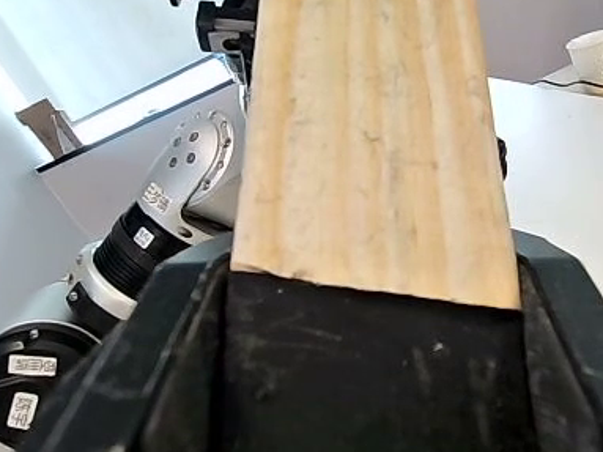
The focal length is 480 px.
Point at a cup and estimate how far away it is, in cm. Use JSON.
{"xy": [594, 49], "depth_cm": 77.7}
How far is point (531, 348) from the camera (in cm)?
6.8
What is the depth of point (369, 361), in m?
0.069
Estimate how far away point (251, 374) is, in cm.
6.9
